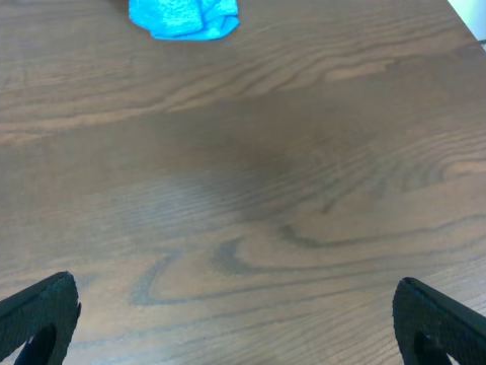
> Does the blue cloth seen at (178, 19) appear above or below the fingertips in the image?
above
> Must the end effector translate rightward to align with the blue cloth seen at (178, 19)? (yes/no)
no
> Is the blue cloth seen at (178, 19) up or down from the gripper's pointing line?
up
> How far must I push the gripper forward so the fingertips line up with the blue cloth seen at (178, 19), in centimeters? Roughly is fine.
~42 centimeters
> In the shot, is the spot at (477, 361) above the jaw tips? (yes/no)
no
